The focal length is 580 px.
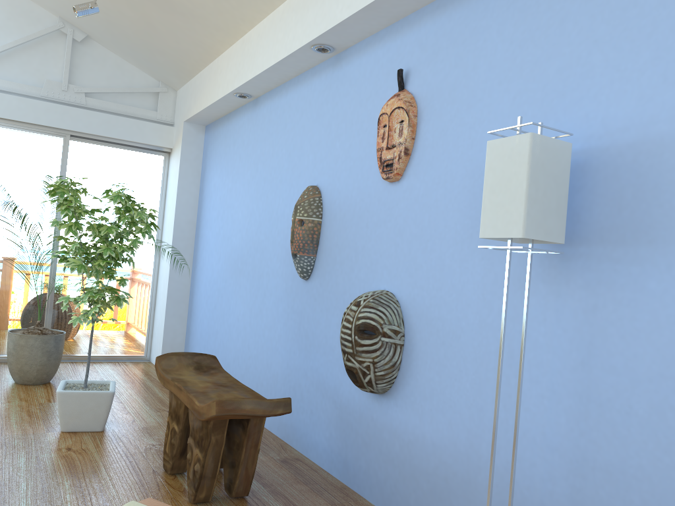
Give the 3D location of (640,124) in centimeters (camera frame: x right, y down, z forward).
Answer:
(85, -36, 164)

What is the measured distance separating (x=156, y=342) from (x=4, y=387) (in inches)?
57.2

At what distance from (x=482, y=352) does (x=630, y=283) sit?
2.00 feet

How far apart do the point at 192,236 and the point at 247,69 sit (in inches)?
74.0

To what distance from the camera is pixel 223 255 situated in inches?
180

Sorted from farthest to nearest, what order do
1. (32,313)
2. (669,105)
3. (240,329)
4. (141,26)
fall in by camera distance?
(32,313) → (141,26) → (240,329) → (669,105)

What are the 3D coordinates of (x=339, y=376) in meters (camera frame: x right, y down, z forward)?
(0.01, 0.61, 2.90)

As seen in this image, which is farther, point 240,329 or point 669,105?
point 240,329

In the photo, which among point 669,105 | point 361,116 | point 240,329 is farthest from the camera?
point 240,329

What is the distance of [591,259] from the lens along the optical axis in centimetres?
174

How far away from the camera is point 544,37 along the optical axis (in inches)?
77.5

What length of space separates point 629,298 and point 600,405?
317mm

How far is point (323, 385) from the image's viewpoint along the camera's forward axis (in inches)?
120

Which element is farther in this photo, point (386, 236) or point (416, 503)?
point (386, 236)

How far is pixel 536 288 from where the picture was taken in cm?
190

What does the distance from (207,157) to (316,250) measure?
2333 mm

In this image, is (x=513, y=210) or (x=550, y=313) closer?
(x=513, y=210)

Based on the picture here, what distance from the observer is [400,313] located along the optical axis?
8.21ft

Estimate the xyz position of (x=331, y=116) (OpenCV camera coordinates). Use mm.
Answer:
(-35, -755, 3229)

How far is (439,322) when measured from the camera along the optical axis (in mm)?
2297

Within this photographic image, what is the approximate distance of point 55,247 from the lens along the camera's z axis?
5017 mm

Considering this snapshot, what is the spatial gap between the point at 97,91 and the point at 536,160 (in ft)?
14.9

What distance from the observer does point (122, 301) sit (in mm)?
3289
